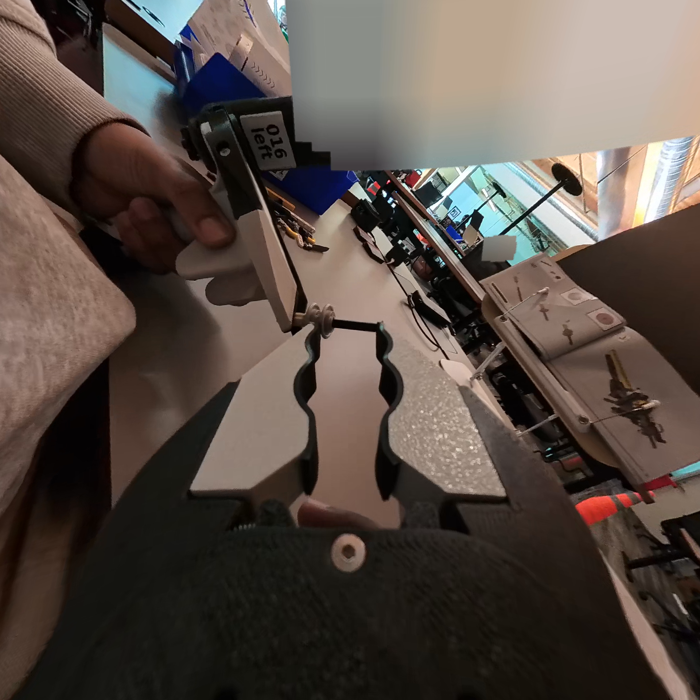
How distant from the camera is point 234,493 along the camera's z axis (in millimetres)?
63

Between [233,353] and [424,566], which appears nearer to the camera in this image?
[424,566]

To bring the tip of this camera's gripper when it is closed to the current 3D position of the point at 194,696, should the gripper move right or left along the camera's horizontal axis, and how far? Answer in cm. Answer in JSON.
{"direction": "left", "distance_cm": 1.9}

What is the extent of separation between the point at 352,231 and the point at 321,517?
67.1 centimetres

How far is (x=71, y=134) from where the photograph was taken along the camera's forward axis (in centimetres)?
16.7

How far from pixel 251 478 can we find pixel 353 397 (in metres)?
0.250

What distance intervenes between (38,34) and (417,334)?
0.560 meters

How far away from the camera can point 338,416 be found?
27.8 centimetres

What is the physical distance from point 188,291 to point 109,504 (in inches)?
6.37

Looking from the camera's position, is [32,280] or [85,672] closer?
[85,672]

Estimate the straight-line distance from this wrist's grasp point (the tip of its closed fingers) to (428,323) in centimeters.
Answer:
59.5

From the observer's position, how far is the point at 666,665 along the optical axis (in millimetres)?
468

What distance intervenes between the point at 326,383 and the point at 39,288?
21.8 cm

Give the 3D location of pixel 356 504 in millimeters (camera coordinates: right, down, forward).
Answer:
(5, 121, 230)

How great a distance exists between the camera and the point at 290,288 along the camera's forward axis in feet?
0.529

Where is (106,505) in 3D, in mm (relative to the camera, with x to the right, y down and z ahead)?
(-110, 71, 133)

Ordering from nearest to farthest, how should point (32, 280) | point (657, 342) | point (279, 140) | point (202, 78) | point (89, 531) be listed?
point (32, 280)
point (89, 531)
point (279, 140)
point (202, 78)
point (657, 342)

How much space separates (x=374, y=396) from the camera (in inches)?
13.58

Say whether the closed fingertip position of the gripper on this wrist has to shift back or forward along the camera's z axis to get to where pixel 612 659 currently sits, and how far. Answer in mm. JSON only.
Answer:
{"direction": "back", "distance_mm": 111}

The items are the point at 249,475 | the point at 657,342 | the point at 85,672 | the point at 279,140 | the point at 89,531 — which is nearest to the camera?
the point at 85,672

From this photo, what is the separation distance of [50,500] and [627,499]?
3.408 meters

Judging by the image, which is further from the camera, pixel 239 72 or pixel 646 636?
pixel 646 636

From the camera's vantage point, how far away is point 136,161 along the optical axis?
17.3 cm

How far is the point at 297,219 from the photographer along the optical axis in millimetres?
486

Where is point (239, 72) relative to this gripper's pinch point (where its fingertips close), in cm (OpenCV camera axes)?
(-14.3, -34.5, 22.8)

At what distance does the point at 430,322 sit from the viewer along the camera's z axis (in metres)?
0.732

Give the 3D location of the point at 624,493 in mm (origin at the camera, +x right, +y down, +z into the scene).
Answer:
(2234, 1169, 2388)
